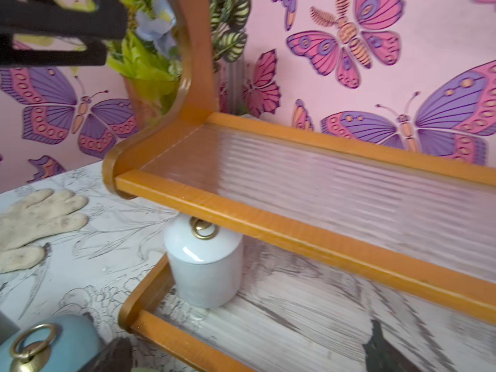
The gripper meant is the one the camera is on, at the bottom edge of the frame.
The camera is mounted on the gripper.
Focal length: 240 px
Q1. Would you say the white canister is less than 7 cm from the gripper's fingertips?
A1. no

